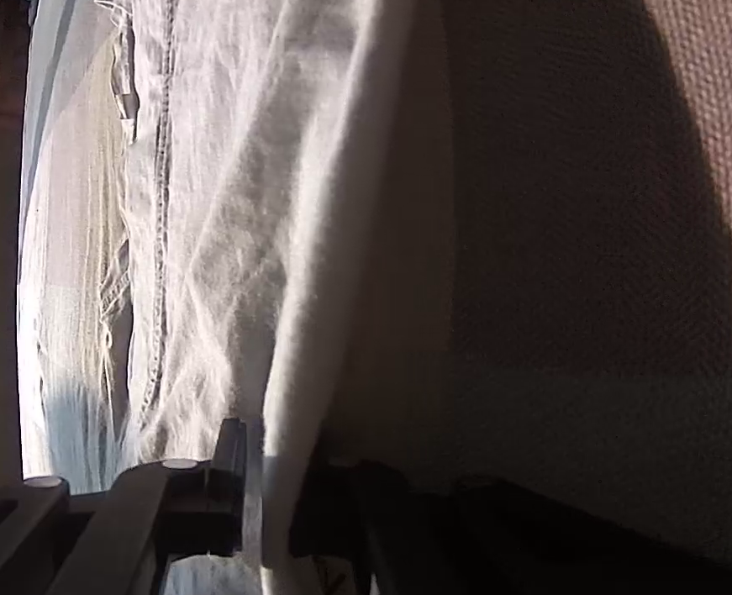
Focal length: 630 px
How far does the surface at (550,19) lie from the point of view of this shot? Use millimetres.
93 millimetres.

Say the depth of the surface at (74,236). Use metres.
0.437 metres.

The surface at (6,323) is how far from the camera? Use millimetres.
2202 millimetres.

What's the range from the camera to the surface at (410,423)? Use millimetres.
119 millimetres.

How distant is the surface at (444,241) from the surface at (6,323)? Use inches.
99.9 inches.

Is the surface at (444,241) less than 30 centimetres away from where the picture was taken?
Yes.

